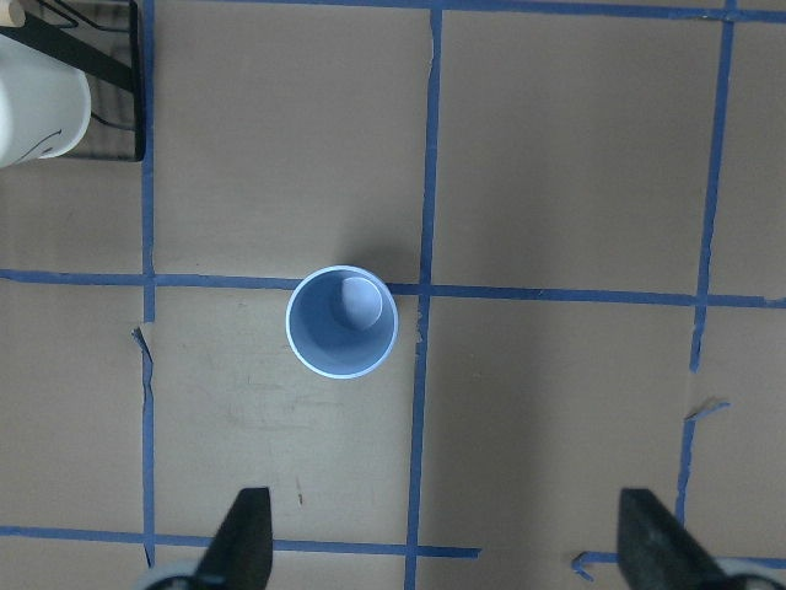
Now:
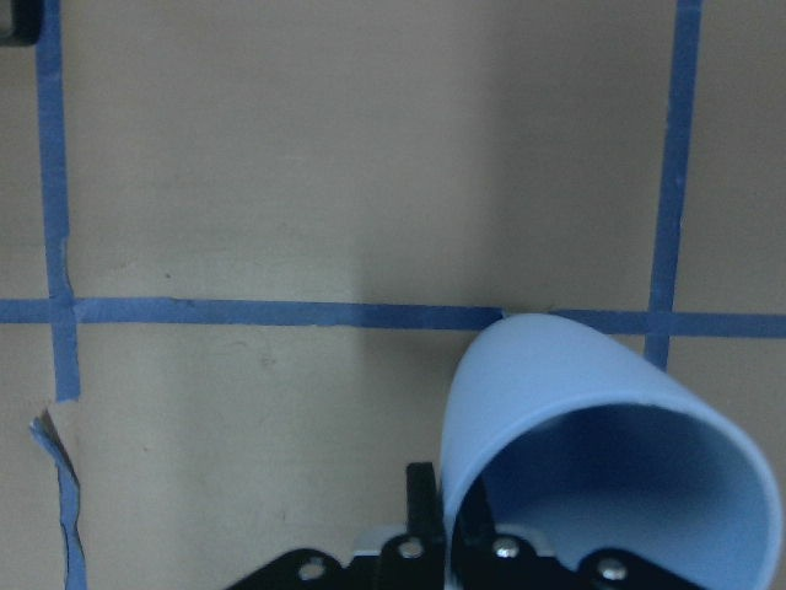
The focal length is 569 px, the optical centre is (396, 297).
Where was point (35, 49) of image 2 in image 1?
[141, 163]
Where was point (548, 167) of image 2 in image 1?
[370, 217]
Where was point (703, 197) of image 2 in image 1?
[441, 231]
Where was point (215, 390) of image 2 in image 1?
[217, 318]
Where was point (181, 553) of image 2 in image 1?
[199, 397]
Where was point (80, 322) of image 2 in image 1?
[156, 285]
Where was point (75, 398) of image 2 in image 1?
[152, 321]
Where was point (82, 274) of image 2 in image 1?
[158, 263]
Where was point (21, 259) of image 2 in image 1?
[131, 256]
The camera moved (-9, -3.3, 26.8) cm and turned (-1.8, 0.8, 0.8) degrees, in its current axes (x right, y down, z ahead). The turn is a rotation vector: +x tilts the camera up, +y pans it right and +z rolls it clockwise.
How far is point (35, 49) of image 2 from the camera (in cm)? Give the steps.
Match in image 1: (141, 163)
Lens distortion: small
Corrected for the turn = (141, 163) rotated by (1.8, -0.8, -0.8) degrees = (127, 147)
Disparity in y = 147 − 49 = 98 px
Pixels from centre = 147 − 297 = -150 px
Depth = (focal length × move down − pixels from centre × move ahead) ÷ disparity = (569 × (-3.3) − (-150) × 26.8) ÷ 98 = (-1877.7 − (-4020)) ÷ 98 = 2142.3 ÷ 98 = 21.9 cm
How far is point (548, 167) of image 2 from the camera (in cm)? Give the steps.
Match in image 1: (370, 217)
Lens distortion: small
Corrected for the turn = (370, 217) rotated by (1.8, -0.8, -0.8) degrees = (361, 199)
Disparity in x = 361 − 548 = -187 px
Pixels from centre = 361 − 396 = -35 px
Depth = (focal length × move right − pixels from centre × move ahead) ÷ disparity = (569 × (-9) − (-35) × 26.8) ÷ (-187) = (-5121 − (-938)) ÷ (-187) = -4183 ÷ (-187) = 22.4 cm
